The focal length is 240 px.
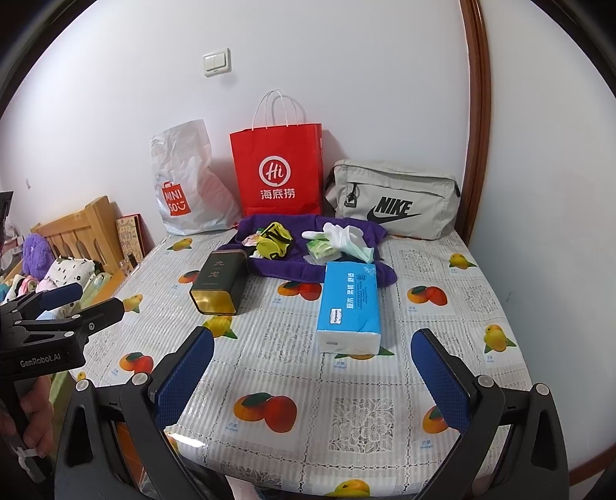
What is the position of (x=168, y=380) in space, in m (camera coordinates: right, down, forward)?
(-0.052, 0.043, 0.066)

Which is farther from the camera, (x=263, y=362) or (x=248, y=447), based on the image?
(x=263, y=362)

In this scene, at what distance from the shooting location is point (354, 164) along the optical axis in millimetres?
569

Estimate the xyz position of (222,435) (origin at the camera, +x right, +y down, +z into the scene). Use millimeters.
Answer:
(-115, 222, 225)

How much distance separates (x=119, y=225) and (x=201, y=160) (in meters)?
0.662

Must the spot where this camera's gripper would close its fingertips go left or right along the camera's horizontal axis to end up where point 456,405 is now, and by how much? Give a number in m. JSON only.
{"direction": "right", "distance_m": 0.051}

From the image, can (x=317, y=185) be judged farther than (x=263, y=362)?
Yes

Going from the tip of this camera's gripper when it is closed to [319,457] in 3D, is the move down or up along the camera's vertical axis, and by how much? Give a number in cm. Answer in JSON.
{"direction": "down", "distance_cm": 19.2}

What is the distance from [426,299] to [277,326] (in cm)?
27.7

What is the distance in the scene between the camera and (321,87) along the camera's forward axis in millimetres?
548

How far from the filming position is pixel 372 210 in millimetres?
579

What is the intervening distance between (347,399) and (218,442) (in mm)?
179

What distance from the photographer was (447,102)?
52.1cm

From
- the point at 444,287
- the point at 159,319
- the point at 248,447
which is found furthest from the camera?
the point at 444,287

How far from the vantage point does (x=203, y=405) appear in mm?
258

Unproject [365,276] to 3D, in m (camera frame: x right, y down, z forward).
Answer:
(0.086, 0.025, 0.382)

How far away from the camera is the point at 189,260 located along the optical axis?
0.546 m

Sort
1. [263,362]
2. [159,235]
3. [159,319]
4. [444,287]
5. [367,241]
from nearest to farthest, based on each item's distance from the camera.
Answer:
1. [263,362]
2. [159,319]
3. [444,287]
4. [367,241]
5. [159,235]

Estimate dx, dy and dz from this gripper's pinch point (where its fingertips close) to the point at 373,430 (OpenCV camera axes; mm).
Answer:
(72, 170, 99)

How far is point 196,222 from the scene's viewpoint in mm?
607

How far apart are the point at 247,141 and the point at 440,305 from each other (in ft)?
1.934

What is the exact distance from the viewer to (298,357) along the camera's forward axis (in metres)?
0.329

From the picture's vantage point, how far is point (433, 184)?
54.3 cm

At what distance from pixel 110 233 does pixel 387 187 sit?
1.135 m

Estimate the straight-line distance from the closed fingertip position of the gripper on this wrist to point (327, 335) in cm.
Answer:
19.2

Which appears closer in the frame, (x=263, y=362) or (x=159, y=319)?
(x=263, y=362)

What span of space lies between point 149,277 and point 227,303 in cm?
29.0
